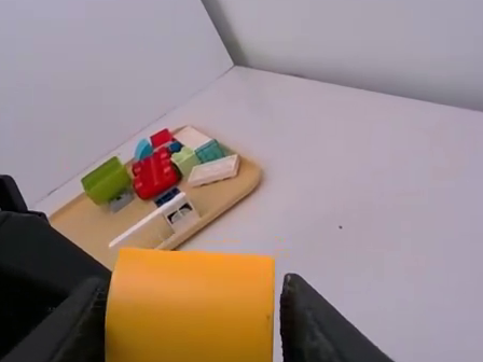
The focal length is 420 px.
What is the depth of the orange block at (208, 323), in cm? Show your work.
Actual size ≈ 3.1 cm
Edges: (106, 323), (273, 323)
Size in pixels = 273 − 106 = 167 px
Depth = focal length × actual size / size in pixels = 420 × 3.1 / 167 = 7.8 cm
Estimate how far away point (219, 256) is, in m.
0.09
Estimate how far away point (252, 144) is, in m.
0.56
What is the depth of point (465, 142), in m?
0.37
